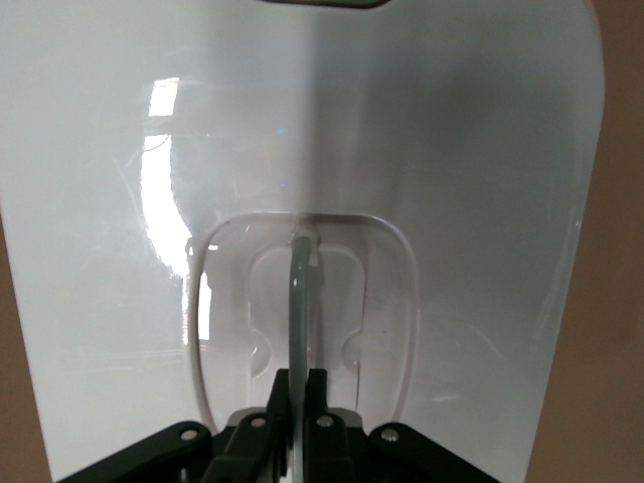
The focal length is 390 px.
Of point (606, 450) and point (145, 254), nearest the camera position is point (145, 254).
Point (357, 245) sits 8 in from the camera.
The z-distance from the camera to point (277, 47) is 7 in.
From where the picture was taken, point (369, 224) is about 8 in away.
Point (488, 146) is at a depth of 8 in.
